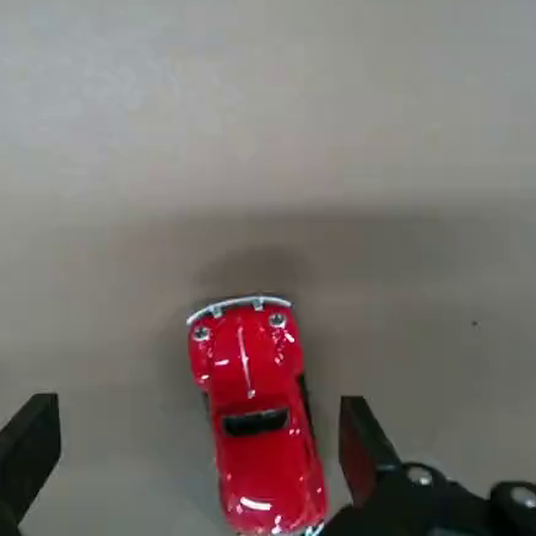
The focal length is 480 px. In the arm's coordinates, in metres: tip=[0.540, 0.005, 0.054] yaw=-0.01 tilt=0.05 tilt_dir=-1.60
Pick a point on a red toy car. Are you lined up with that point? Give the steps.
Red toy car: at (243, 342)
Where the gripper would land: (208, 364)
Error right in the picture ≈ 0.014 m
Error up in the picture ≈ 0.009 m
Picture right, in the arm's axes = (cos(yaw), sin(yaw)) = (cos(-0.01), sin(-0.01)) = (1.000, -0.010)
Picture up, in the arm's axes = (-sin(yaw), cos(yaw)) = (0.010, 1.000)
Move = error right × picture right + error up × picture up = 0.014 × (1.000, -0.010) + 0.009 × (0.010, 1.000) = (0.014, 0.009) m
Goal = tip + move = (0.540, 0.005) + (0.014, 0.009) = (0.554, 0.014) m
Distance to move = √(0.014² + 0.009²) = 0.017 m
Lined up (within 0.02 m)? 0.017 < 0.02, so yes
